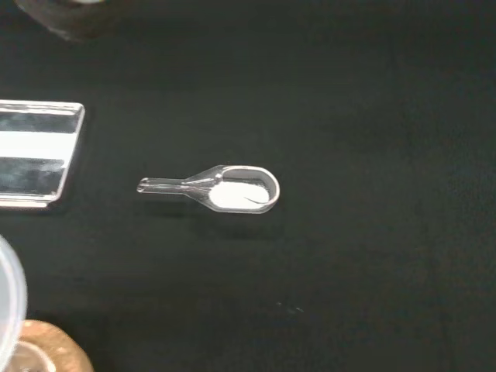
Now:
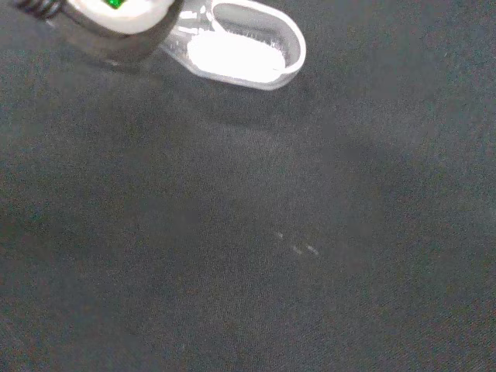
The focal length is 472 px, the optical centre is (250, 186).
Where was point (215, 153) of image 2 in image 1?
[234, 257]
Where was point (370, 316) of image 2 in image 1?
[338, 345]
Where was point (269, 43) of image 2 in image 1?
[257, 185]
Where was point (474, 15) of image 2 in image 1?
[384, 144]
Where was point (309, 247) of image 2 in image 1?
[297, 308]
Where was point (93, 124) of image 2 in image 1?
[160, 251]
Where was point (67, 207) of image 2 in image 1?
[154, 303]
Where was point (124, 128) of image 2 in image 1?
[179, 250]
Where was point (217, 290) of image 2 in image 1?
[246, 341]
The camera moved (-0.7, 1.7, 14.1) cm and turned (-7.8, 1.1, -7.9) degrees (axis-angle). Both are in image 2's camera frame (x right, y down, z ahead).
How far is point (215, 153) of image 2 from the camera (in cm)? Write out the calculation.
Same point in image 1: (234, 257)
Lens distortion: small
Without the rotation = (234, 257) rotated by (7.8, -1.1, 7.9) degrees = (220, 189)
Shift in y = 189 - 153 = 36 px
Pixels from centre = 189 - 186 = 3 px
Depth = (focal length * move down - pixels from centre * move ahead) / shift = (472 * 1.7 - 3 * 14.1) / 36 = (802.4 - 42.3) / 36 = 760.1 / 36 = 21.1 cm
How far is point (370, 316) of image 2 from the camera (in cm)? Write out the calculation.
Same point in image 1: (338, 345)
Lens distortion: small
Without the rotation = (338, 345) rotated by (7.8, -1.1, 7.9) degrees = (308, 285)
Shift in x = 308 - 370 = -62 px
Pixels from centre = 308 - 250 = 58 px
Depth = (focal length * move right - pixels from centre * move ahead) / shift = (472 * (-0.7) - 58 * 14.1) / (-62) = (-330.4 - 817.8) / (-62) = -1148.2 / (-62) = 18.5 cm
